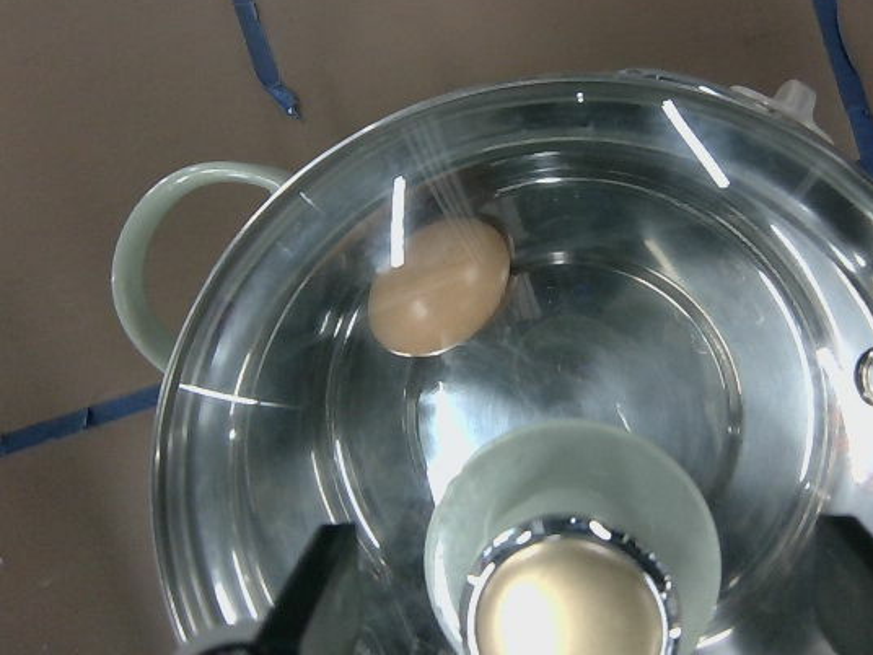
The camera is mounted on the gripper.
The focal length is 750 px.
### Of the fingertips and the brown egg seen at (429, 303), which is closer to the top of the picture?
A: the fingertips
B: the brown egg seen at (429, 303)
B: the brown egg seen at (429, 303)

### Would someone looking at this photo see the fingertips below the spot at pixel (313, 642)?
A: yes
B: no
B: no

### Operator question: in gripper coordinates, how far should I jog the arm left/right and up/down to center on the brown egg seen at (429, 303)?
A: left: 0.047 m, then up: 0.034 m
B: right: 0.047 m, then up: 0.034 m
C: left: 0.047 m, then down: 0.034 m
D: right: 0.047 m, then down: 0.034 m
A: left: 0.047 m, then up: 0.034 m

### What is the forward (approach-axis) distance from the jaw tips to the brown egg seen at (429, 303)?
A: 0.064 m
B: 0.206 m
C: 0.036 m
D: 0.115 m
D: 0.115 m

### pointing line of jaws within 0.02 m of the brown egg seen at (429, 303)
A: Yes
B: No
B: No

